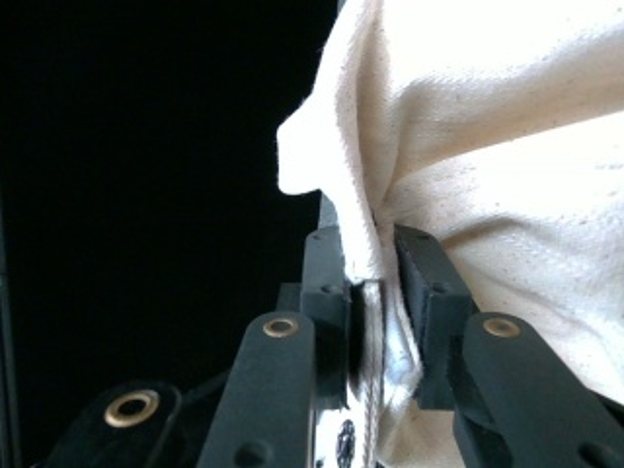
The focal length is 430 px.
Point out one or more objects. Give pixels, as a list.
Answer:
- cloth (552, 176)

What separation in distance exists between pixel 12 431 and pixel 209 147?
791 mm

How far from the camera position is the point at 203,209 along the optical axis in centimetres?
111.3

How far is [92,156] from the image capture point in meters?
0.95

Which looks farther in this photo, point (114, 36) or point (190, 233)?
point (190, 233)

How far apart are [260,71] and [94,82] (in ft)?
1.31

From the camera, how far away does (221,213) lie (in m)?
1.14

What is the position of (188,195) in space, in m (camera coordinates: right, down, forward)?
(-0.311, -0.096, 1.084)

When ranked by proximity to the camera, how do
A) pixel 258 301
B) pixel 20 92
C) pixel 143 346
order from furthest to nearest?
pixel 258 301 > pixel 143 346 > pixel 20 92

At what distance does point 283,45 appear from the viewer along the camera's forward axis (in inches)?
45.28

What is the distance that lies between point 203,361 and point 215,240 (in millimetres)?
361

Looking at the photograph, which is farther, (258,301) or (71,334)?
(258,301)

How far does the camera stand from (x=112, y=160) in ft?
3.21

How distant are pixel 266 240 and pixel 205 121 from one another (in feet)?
1.19

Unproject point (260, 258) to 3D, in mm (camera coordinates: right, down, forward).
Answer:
(-147, 70, 1226)

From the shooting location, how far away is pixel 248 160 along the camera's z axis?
3.772 feet

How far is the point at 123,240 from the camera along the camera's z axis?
102.6cm

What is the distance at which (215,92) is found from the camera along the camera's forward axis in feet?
3.52
